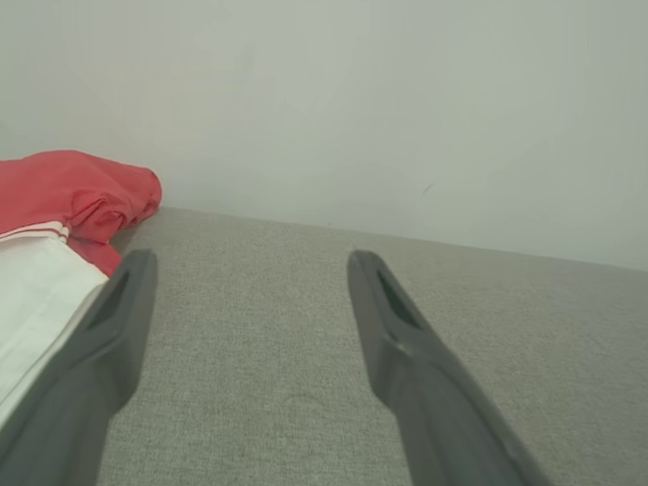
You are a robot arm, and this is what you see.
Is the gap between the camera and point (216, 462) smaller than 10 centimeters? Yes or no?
no
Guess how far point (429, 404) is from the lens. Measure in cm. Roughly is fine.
about 8 centimeters
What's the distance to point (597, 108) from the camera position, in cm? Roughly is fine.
about 68 centimeters
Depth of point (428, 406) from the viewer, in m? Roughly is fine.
about 0.08 meters
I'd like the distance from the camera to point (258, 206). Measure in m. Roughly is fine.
about 0.67 meters
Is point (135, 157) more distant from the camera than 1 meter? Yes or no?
no
